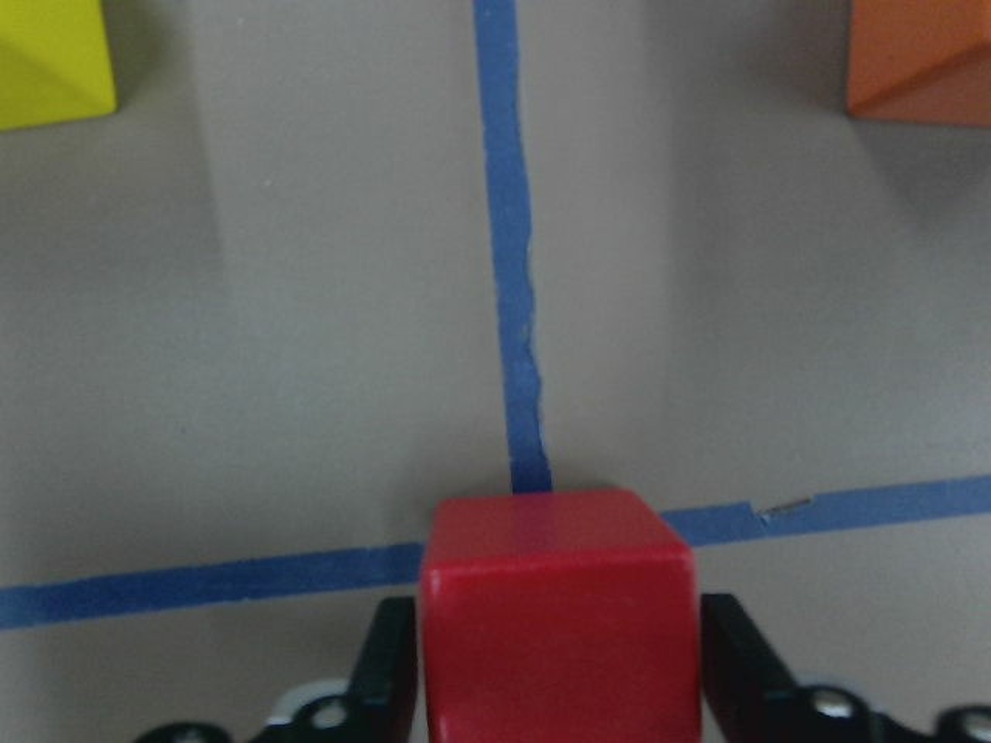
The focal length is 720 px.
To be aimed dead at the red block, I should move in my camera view up.
